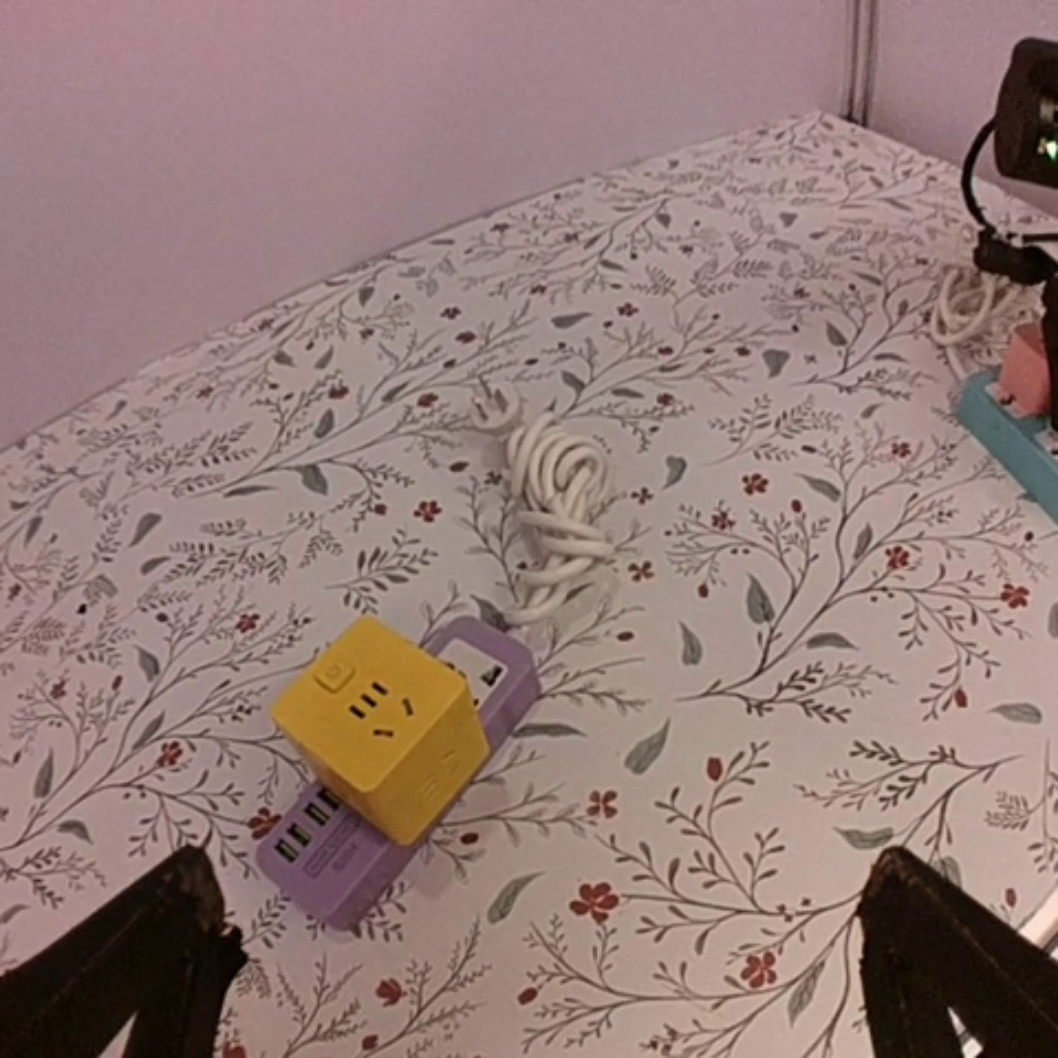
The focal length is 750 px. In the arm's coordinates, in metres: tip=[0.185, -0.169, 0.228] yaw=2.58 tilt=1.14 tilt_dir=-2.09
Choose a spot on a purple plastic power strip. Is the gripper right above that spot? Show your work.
Purple plastic power strip: at (322, 854)
Where the gripper would land: (597, 1000)
Gap right in the picture ≈ -0.114 m
Gap up in the picture ≈ 0.058 m
Picture right, in the arm's axes = (cos(yaw), sin(yaw)) = (cos(2.58), sin(2.58)) = (-0.846, 0.533)
Picture up, in the arm's axes = (-sin(yaw), cos(yaw)) = (-0.533, -0.846)
Move = gap right × picture right + gap up × picture up = -0.114 × (-0.846, 0.533) + 0.058 × (-0.533, -0.846) = (0.066, -0.110) m
New position = tip + move = (0.185, -0.169) + (0.066, -0.110) = (0.251, -0.279) m
Distance to move = √(0.066² + (-0.110)²) = 0.128 m
Lined up (within 0.02 m)? 0.128 ≥ 0.02, so no
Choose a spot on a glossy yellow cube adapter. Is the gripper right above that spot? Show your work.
Glossy yellow cube adapter: at (382, 717)
Where the gripper would land: (597, 1000)
Gap right in the picture ≈ -0.073 m
Gap up in the picture ≈ 0.096 m
Picture right, in the arm's axes = (cos(yaw), sin(yaw)) = (cos(2.58), sin(2.58)) = (-0.846, 0.533)
Picture up, in the arm's axes = (-sin(yaw), cos(yaw)) = (-0.533, -0.846)
Move = gap right × picture right + gap up × picture up = -0.073 × (-0.846, 0.533) + 0.096 × (-0.533, -0.846) = (0.011, -0.120) m
New position = tip + move = (0.185, -0.169) + (0.011, -0.120) = (0.196, -0.289) m
Distance to move = √(0.011² + (-0.120)²) = 0.121 m
Lined up (within 0.02 m)? 0.121 ≥ 0.02, so no
